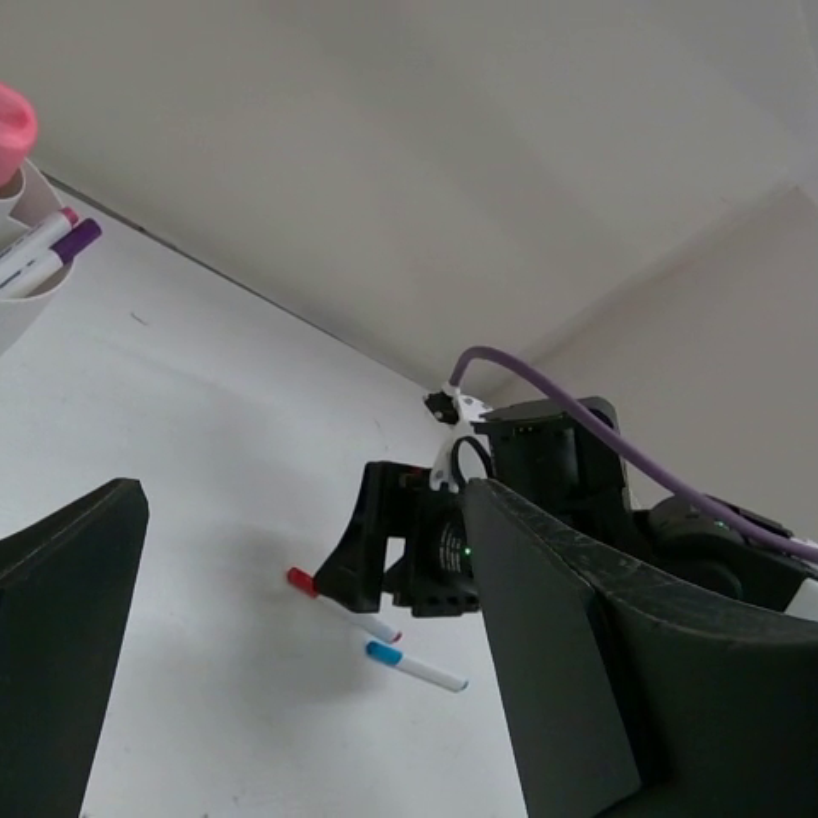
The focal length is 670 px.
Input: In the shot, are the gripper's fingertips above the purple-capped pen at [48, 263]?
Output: No.
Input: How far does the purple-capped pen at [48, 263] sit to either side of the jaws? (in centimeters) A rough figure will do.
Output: The horizontal offset in the image from the tool tip to the purple-capped pen at [48, 263] is 15 centimetres left.
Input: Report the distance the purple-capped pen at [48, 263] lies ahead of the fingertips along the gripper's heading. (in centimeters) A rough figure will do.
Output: The forward offset of the purple-capped pen at [48, 263] from the gripper's fingertips along the approach axis is 22 centimetres.
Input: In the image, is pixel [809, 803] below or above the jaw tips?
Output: In the image, pixel [809, 803] is below the jaw tips.
